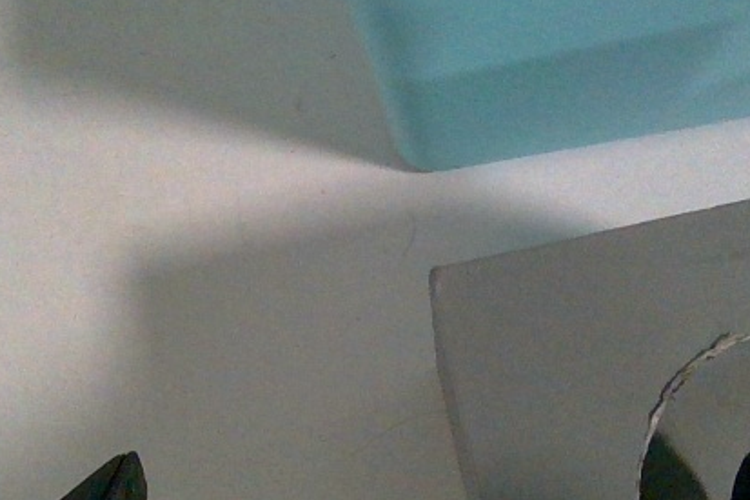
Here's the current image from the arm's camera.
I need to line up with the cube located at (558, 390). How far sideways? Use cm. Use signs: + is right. +1.9
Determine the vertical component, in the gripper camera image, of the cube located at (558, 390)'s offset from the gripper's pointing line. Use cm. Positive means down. -1.0
